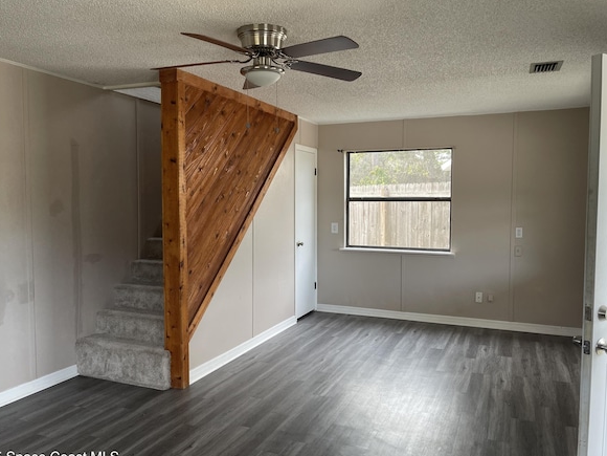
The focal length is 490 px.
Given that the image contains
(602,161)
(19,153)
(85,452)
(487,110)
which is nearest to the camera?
(602,161)

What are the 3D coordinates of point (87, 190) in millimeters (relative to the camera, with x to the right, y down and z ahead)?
(-1873, -326, 4199)

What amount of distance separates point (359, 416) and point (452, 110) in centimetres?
362

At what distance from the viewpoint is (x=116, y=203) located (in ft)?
14.8

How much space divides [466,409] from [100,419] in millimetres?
2576

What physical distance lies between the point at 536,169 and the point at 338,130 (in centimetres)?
241

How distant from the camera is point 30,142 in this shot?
3.70 meters

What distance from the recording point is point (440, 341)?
5.26 meters

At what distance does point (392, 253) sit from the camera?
6.18m

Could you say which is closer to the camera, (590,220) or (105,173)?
(590,220)

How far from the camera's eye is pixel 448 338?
17.6ft

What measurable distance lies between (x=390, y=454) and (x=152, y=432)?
4.99ft

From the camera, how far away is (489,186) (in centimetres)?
573

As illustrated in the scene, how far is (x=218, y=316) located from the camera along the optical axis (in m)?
4.44

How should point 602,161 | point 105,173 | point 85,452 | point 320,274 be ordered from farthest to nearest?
1. point 320,274
2. point 105,173
3. point 85,452
4. point 602,161

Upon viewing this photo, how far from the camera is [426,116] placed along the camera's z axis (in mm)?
5934

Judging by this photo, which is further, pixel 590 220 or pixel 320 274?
pixel 320 274

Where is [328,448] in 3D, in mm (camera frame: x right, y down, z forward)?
(150, 1343, 2988)

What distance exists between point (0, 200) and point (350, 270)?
4.16m

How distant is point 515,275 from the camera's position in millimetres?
5641

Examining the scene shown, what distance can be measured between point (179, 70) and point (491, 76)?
2.46 m

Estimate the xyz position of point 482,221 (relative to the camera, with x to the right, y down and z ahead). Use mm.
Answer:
(2100, -73, 5765)
